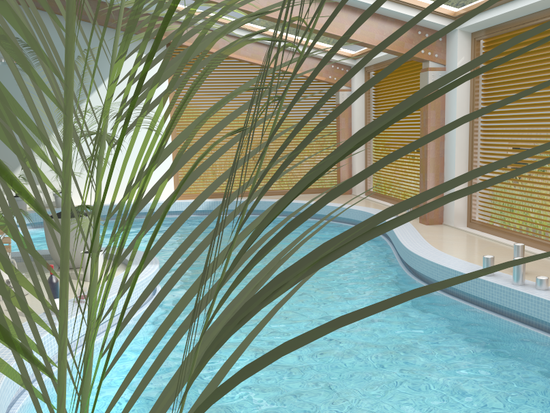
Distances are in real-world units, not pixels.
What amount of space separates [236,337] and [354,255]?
12.5 feet

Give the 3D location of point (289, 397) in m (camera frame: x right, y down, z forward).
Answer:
(0.11, 1.36, 4.26)

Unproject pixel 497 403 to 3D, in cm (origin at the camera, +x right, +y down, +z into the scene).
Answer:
(152, 134, 406)

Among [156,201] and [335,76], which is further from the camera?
[335,76]

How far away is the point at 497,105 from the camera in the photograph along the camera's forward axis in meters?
0.22

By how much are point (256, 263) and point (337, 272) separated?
25.5ft

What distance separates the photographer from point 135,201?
1.25 feet

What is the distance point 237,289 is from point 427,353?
2859 mm

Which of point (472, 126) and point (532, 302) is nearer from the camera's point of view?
point (532, 302)

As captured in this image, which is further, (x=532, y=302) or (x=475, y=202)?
(x=475, y=202)

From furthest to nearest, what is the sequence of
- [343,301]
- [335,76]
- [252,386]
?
[335,76], [343,301], [252,386]

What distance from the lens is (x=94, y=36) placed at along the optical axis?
13693mm

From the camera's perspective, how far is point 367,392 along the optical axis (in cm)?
430

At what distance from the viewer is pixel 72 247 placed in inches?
288

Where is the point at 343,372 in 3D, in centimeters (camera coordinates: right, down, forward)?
(53, 130, 468)

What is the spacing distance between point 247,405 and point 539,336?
2.82m

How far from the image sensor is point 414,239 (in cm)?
828

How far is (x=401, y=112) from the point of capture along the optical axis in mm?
245

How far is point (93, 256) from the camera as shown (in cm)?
72

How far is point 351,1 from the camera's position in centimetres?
904

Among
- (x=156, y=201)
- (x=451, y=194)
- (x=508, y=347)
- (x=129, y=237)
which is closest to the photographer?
(x=451, y=194)

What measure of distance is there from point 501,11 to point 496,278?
3.94 m

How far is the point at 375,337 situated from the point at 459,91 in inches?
208
